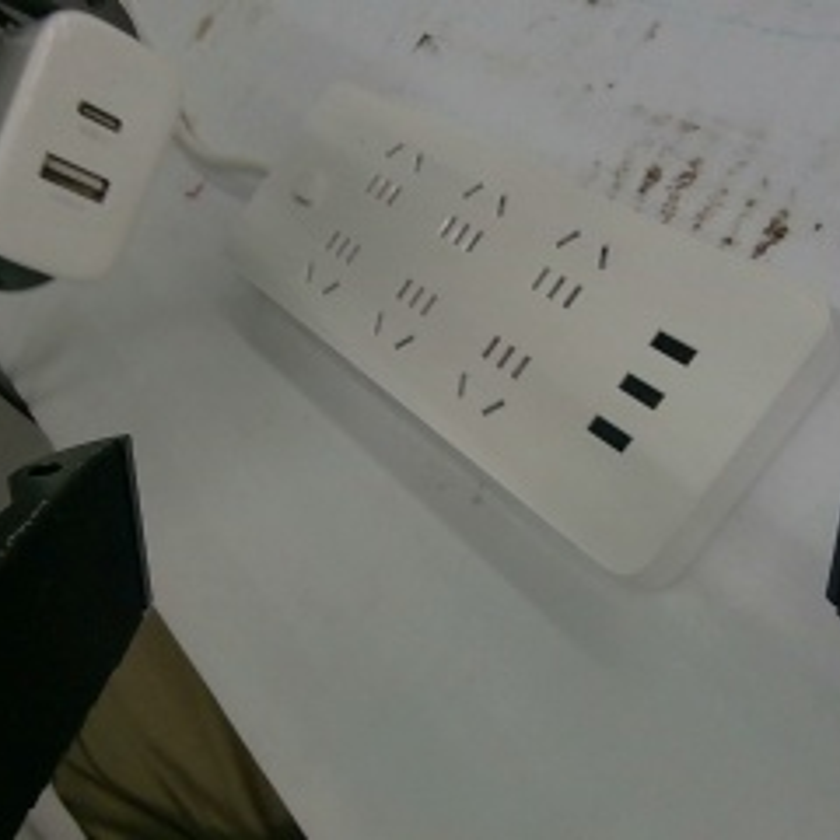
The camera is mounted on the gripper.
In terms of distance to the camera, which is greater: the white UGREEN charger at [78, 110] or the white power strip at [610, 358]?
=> white power strip
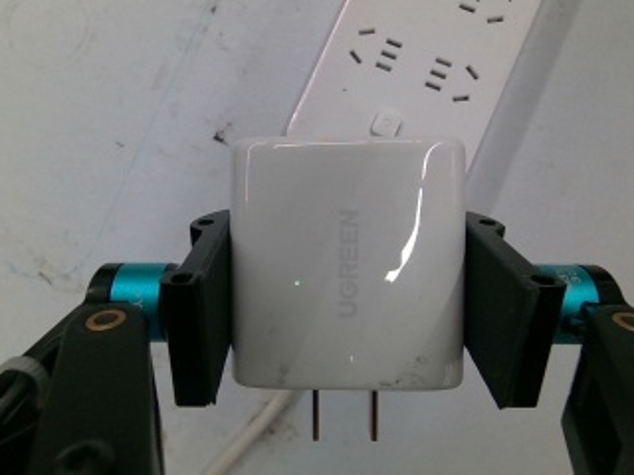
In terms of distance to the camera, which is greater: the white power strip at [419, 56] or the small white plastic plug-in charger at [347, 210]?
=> white power strip
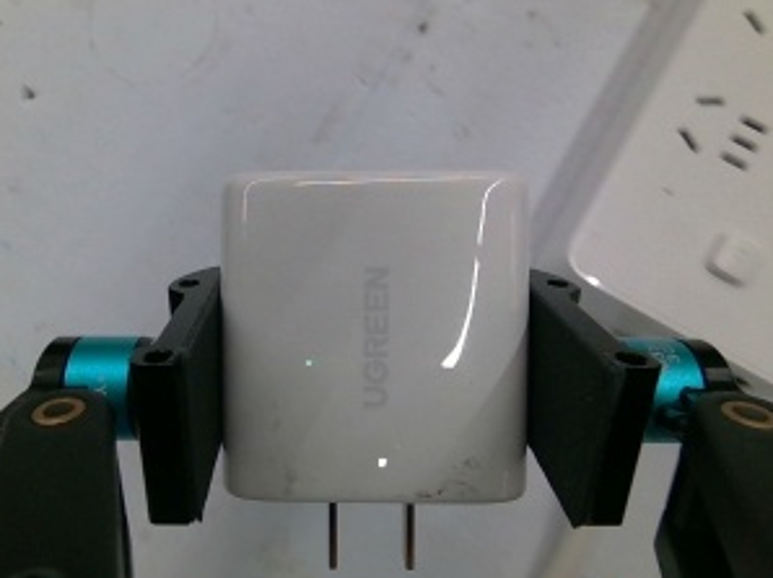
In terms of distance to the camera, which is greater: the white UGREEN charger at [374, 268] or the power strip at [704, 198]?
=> power strip
